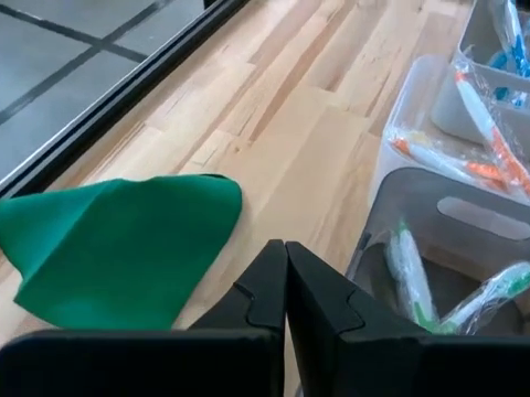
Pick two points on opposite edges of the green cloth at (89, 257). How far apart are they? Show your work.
Physical size ≈ 16.5 cm
Edges: (12, 263), (221, 248)
Size in pixels = sqrt((221 - 12)^2 + (263 - 248)^2) = 210 px
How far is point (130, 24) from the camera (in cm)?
215.0
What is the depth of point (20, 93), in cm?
179.1
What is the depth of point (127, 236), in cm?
25.1
